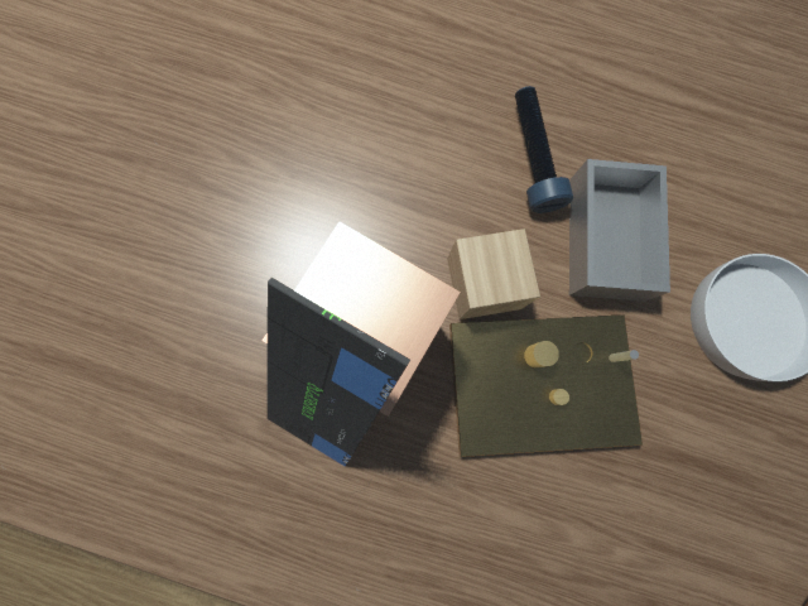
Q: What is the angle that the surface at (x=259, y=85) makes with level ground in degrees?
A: 0 degrees
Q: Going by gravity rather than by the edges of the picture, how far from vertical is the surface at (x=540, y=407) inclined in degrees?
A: 90 degrees
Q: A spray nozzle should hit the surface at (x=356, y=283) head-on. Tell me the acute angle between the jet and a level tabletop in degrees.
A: 90 degrees
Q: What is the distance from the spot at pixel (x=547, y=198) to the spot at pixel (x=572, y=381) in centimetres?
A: 15.7 cm
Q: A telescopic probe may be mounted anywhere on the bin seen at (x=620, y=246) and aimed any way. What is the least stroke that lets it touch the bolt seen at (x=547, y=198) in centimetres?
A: 0.5 cm
